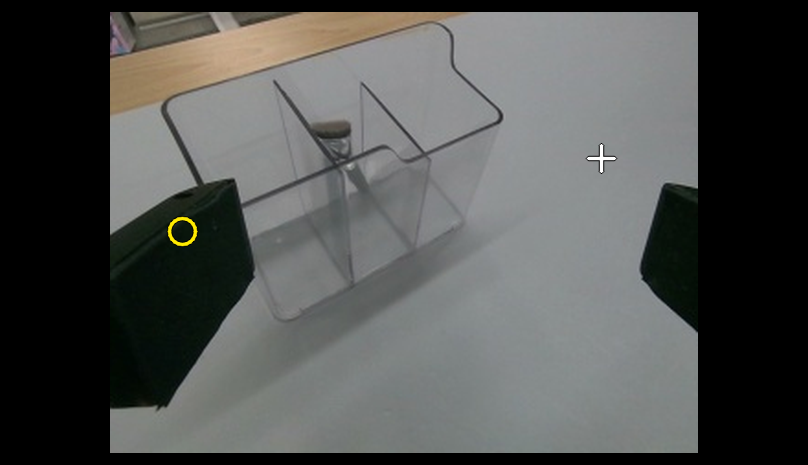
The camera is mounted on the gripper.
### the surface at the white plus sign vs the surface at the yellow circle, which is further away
The surface at the white plus sign

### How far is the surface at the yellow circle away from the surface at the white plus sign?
0.297 m

